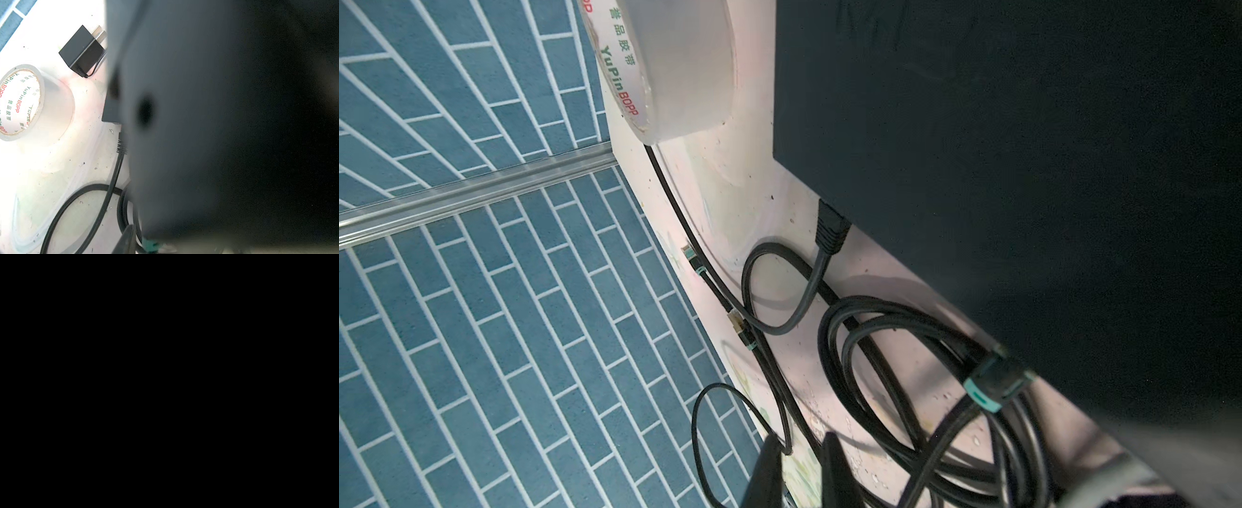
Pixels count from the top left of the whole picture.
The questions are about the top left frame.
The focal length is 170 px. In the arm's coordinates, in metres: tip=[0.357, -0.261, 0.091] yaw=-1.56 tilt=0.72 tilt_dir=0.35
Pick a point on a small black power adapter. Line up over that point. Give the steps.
Small black power adapter: at (82, 49)
Going straight down, the gripper lands at: (183, 202)
Offset right in the image ≈ -0.117 m
Offset up in the image ≈ 0.170 m
Image right, in the arm's axes = (cos(yaw), sin(yaw)) = (cos(-1.56), sin(-1.56)) = (0.011, -1.000)
Image up, in the arm's axes = (-sin(yaw), cos(yaw)) = (1.000, 0.011)
Move = offset right × image right + offset up × image up = -0.117 × (0.011, -1.000) + 0.170 × (1.000, 0.011) = (0.169, 0.119) m
Target = tip + move = (0.357, -0.261) + (0.169, 0.119) = (0.526, -0.142) m
Distance to move = √(0.169² + 0.119²) = 0.207 m
Already lined up (within 0.02 m)? 0.207 ≥ 0.02, so no
